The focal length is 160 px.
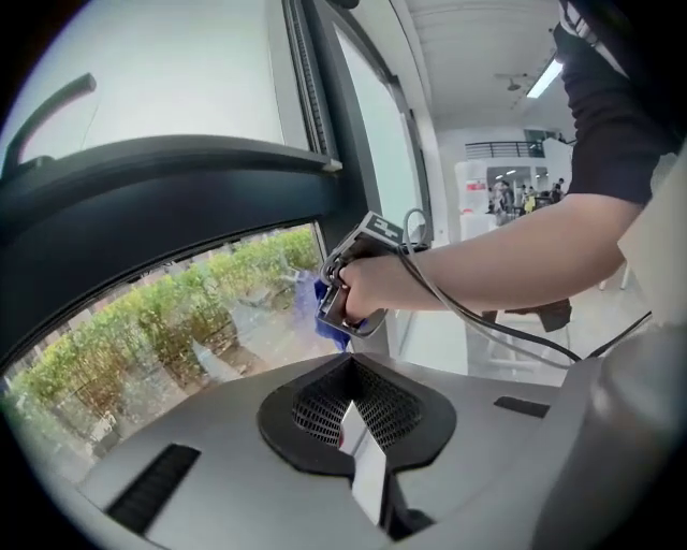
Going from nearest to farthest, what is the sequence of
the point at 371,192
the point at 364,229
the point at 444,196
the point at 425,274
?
the point at 425,274 < the point at 364,229 < the point at 371,192 < the point at 444,196

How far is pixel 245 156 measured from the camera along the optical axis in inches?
5.11

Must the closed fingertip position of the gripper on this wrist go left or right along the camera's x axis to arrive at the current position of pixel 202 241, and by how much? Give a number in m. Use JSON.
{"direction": "left", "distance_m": 0.133}

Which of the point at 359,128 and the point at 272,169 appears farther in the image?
the point at 359,128

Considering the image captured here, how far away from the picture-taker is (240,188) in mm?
135

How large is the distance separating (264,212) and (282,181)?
0.161 ft

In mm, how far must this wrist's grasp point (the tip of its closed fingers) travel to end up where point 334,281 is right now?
131

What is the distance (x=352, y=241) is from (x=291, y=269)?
154mm

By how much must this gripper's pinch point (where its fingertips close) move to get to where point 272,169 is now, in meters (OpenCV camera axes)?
(-0.095, -0.172, 0.050)

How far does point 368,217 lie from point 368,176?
11.8 cm

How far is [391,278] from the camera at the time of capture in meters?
0.164

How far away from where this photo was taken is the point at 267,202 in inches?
6.46

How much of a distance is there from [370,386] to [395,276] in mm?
107

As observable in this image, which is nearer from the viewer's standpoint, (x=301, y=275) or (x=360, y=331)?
(x=360, y=331)

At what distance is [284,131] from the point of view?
9.02 inches

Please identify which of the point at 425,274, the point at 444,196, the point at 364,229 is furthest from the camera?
the point at 444,196

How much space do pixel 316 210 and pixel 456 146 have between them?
10.790 feet

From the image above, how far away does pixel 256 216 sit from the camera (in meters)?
0.154

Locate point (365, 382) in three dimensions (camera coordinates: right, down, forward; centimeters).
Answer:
(1.1, 6.6, 8.5)

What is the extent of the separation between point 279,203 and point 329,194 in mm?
102

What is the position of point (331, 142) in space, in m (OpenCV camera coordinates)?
(-0.026, -0.213, 0.225)

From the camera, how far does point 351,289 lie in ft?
0.665

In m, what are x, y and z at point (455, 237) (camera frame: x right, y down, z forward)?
(1.788, -0.554, 2.360)

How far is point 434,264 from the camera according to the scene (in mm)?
145

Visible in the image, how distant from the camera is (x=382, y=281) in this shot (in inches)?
6.63
